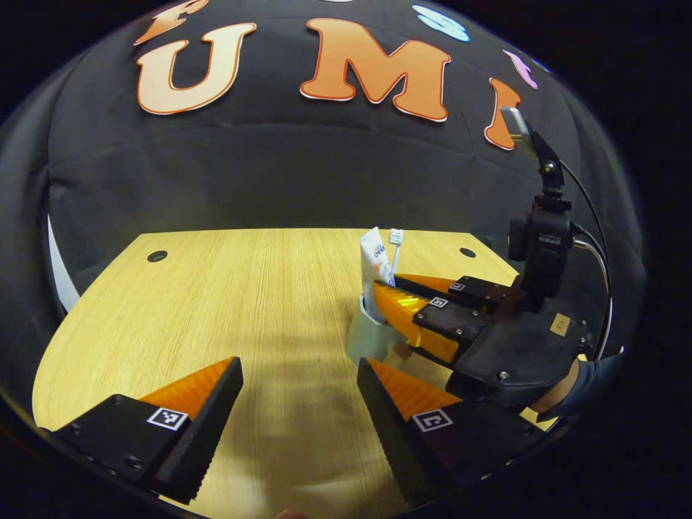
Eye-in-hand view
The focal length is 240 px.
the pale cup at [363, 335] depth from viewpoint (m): 0.268
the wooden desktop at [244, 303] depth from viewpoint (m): 0.370
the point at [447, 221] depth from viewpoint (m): 0.709
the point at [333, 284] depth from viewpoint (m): 0.453
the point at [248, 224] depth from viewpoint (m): 0.580
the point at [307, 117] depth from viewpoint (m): 0.438
